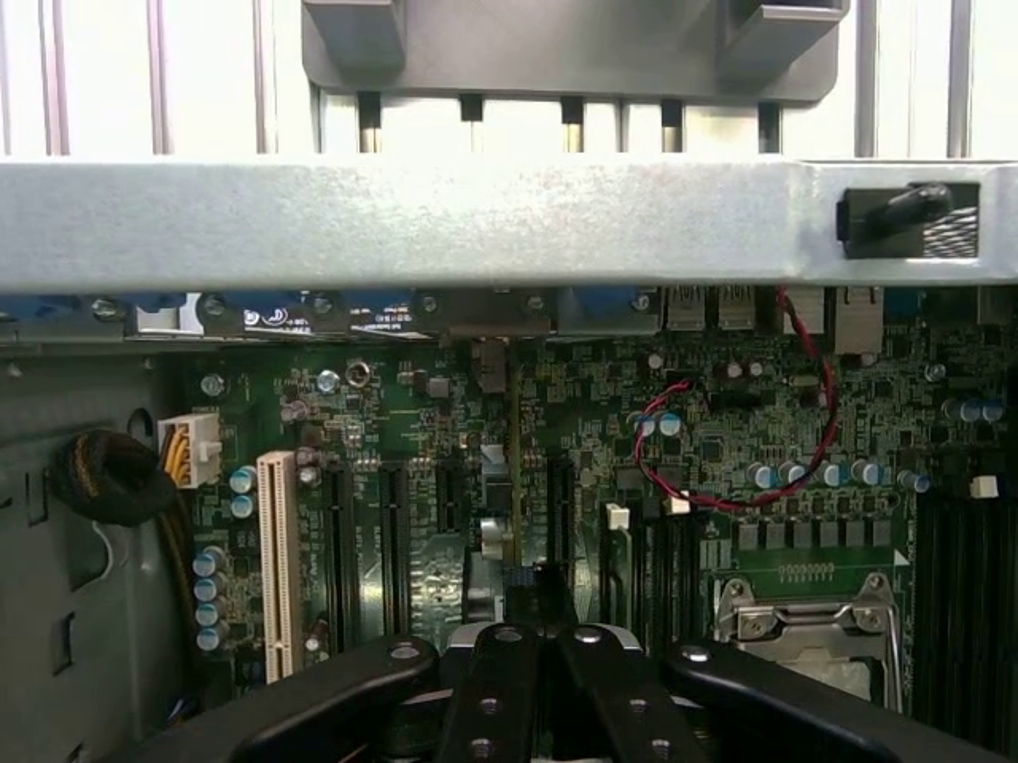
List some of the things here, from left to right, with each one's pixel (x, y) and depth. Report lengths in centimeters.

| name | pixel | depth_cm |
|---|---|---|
| silver metal bar | [56, 110] | 23.7 |
| black cable bundle | [112, 477] | 17.6 |
| silver metal bar | [156, 27] | 23.8 |
| white power connector | [202, 445] | 21.1 |
| silver metal bar | [266, 105] | 24.1 |
| green computer motherboard | [406, 447] | 23.1 |
| silver metal bar | [474, 220] | 7.8 |
| white power connector | [617, 517] | 21.7 |
| white power connector | [673, 506] | 21.8 |
| gray plastic bracket | [783, 51] | 22.7 |
| silver metal bar | [866, 38] | 25.2 |
| black metal latch | [918, 220] | 7.8 |
| silver metal bar | [959, 94] | 25.5 |
| white power connector | [982, 487] | 22.4 |

